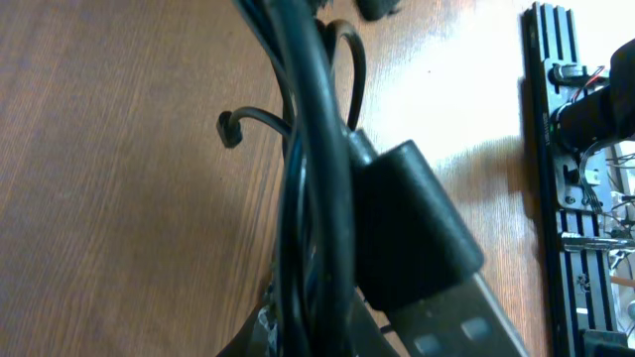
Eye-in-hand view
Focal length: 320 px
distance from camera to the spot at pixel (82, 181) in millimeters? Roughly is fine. Approximately 340 mm.
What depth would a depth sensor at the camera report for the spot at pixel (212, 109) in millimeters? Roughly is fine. It's about 377 mm away.
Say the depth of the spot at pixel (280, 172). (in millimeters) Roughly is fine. Roughly 367 mm.
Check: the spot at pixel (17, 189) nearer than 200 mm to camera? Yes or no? No
